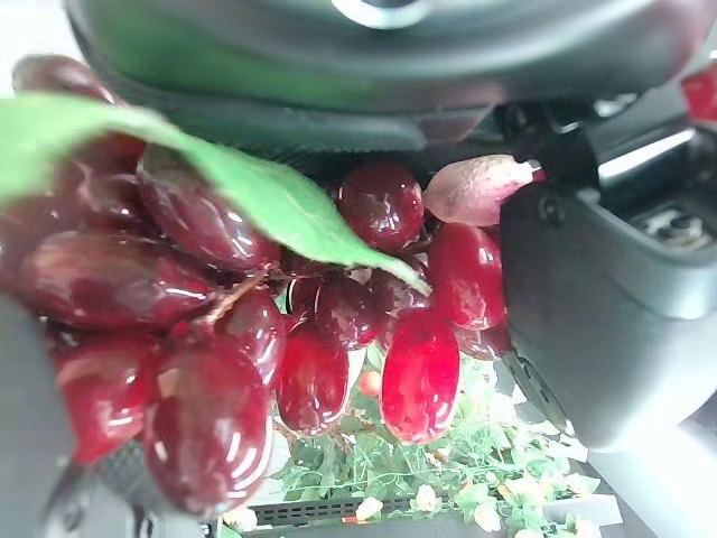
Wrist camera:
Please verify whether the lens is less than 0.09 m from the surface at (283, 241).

Yes

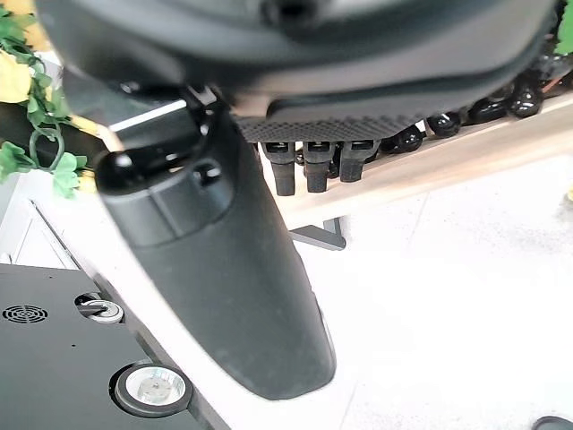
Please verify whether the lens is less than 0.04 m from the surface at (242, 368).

No

